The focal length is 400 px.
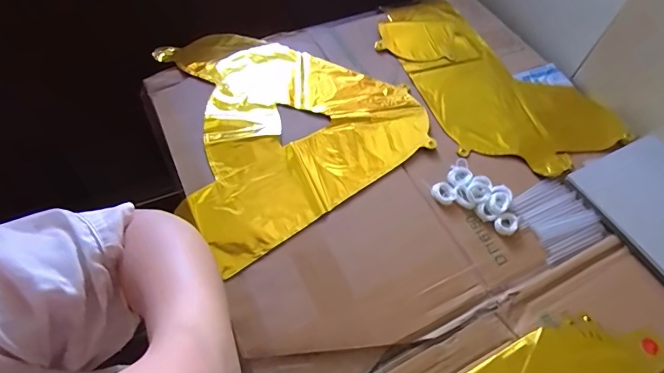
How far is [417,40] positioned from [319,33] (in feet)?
0.517

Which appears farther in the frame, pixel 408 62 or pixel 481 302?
pixel 408 62

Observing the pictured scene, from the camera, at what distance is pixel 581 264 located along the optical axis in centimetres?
44.2

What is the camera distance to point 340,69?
0.587 m

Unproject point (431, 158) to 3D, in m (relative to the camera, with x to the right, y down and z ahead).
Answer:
(0.126, -0.035, 0.503)

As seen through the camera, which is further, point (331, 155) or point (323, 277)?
point (331, 155)

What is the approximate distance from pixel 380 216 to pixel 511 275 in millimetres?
153

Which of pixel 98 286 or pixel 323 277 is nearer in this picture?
pixel 98 286

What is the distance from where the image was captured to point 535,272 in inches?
17.03

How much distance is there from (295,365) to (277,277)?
8.6cm

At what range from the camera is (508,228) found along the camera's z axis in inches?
17.82

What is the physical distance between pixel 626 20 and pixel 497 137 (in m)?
0.235

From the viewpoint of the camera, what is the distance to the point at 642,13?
0.527 m

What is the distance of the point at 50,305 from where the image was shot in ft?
0.787

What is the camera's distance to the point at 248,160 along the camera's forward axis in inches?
19.11

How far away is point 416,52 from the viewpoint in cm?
61.5

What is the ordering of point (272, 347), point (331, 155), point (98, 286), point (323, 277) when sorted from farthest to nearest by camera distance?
point (331, 155) → point (323, 277) → point (272, 347) → point (98, 286)

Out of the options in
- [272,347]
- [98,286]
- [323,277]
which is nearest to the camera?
[98,286]

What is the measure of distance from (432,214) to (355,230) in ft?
0.308

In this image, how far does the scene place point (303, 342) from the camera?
14.93 inches

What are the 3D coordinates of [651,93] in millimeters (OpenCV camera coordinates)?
(452, -131, 565)

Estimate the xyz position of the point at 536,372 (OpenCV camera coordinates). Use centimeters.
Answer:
(19.0, 17.3, 37.2)

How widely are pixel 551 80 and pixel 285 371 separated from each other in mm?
563
